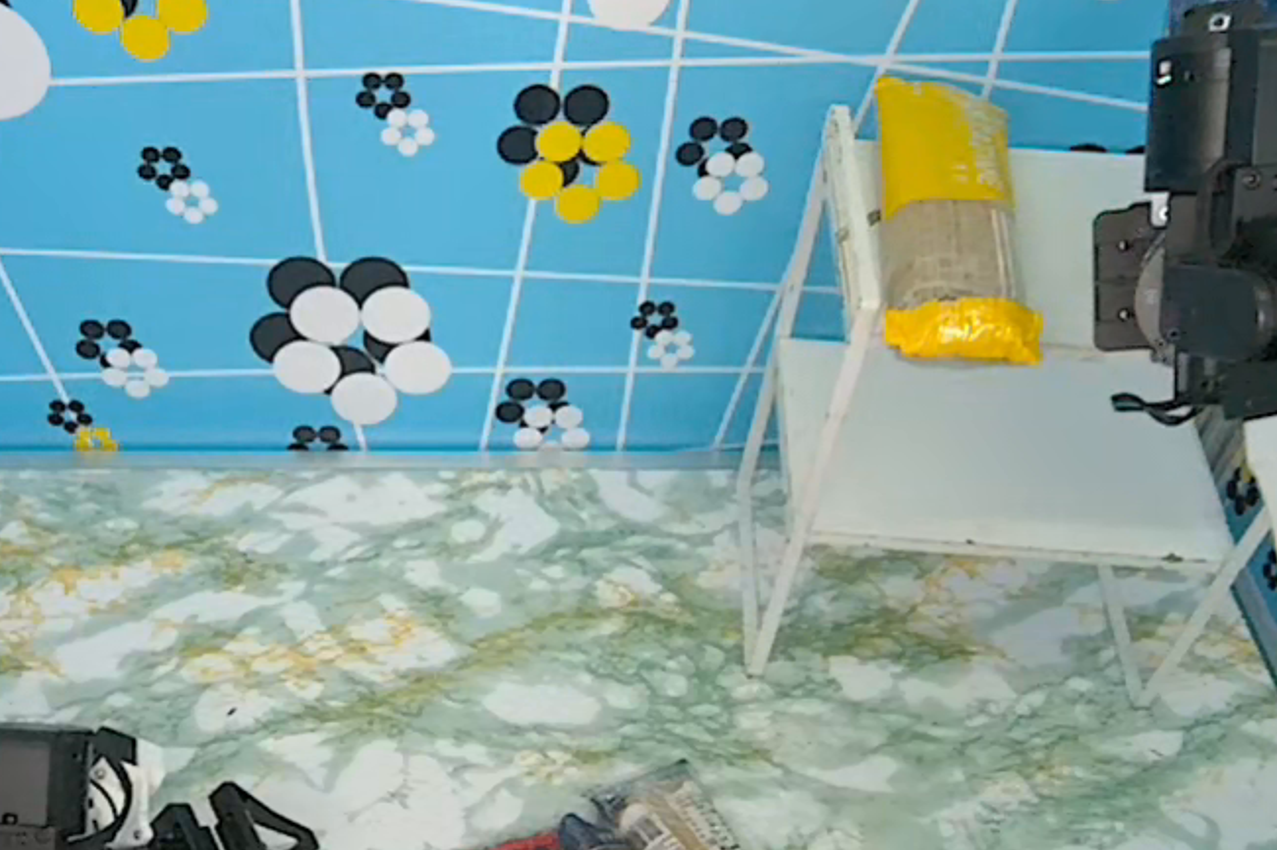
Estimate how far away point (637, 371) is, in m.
1.214
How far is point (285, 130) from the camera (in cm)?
103.3
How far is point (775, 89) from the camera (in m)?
1.007
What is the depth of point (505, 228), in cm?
109.9
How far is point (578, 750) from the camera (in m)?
1.050
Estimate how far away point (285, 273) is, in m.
1.130
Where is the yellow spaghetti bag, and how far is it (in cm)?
(951, 287), 80.0 cm
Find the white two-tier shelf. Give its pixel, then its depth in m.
(995, 466), 1.043 m
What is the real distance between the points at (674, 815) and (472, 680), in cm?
19.3
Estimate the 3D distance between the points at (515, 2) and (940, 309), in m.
0.363
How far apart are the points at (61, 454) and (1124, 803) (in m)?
0.897
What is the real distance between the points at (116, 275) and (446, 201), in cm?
26.5
